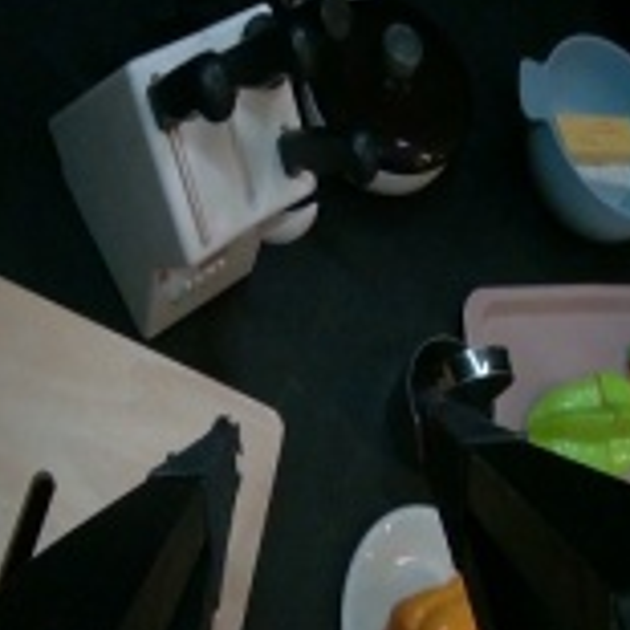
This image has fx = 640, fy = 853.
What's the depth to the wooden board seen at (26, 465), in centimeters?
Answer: About 20.7 cm
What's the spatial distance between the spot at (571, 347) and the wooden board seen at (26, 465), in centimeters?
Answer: About 32.7 cm
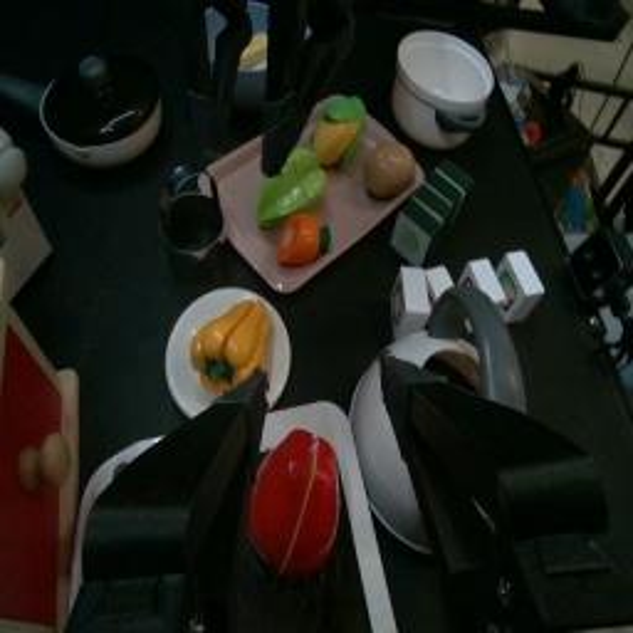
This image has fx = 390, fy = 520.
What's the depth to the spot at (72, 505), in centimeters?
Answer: About 23.9 cm
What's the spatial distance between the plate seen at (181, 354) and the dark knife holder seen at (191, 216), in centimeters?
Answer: About 8.8 cm
